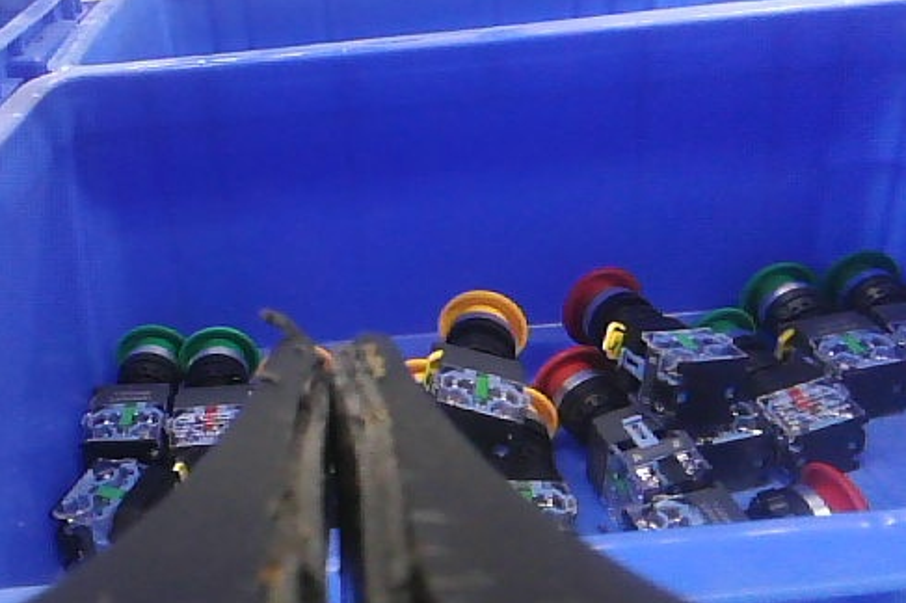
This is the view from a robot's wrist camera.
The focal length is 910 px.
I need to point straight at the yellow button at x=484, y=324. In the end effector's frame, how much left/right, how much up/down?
right: 2.8 inches and down: 4.5 inches

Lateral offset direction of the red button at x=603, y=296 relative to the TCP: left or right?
right

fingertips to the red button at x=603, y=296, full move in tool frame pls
right: 4.9 inches, down: 4.4 inches and forward: 10.3 inches

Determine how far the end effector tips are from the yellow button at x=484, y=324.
about 11.0 inches

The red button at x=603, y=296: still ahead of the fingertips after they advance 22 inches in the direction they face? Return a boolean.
false

